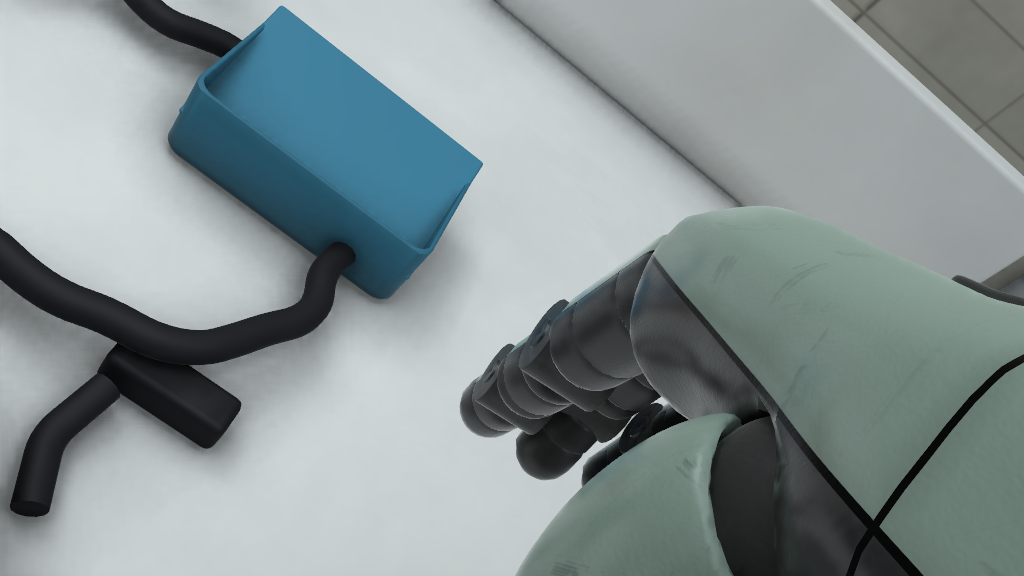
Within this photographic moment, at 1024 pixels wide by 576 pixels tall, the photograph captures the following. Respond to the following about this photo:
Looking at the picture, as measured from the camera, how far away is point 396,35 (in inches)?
28.01

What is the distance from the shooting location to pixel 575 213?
71.8 cm

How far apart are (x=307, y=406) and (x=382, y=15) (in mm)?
355

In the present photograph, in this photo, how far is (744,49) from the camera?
796 mm

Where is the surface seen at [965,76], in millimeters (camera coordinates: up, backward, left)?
(265, -1201, -568)

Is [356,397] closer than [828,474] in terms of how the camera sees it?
No

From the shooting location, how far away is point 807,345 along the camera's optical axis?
0.294ft

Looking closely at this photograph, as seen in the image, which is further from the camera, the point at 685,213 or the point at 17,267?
the point at 685,213

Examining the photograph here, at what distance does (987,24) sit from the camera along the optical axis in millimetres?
1157

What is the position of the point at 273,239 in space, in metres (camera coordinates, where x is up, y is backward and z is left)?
(0.027, -0.526, 0.131)

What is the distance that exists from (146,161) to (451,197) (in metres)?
0.168

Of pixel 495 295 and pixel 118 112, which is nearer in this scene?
pixel 118 112

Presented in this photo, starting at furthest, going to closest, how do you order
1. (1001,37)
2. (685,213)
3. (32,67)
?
(1001,37)
(685,213)
(32,67)

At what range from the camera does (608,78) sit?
33.19 inches

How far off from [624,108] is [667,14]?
0.095m

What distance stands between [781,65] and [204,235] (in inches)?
20.08

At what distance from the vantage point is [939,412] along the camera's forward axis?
0.070 metres

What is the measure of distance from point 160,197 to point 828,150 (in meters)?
0.570

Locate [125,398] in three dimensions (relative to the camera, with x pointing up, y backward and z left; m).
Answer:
(-0.049, -0.422, 0.170)

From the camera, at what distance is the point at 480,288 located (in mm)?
605

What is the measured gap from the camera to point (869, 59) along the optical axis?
2.540 ft

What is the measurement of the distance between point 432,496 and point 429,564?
0.121 feet

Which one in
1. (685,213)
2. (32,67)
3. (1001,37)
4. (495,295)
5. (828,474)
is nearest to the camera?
(828,474)
